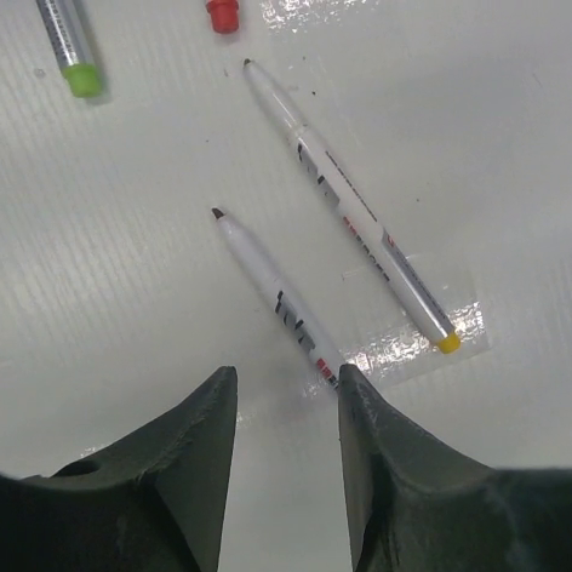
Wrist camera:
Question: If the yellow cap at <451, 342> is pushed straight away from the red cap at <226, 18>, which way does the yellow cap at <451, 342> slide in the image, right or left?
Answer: Right

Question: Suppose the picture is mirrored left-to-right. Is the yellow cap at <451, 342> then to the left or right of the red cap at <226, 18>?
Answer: Left

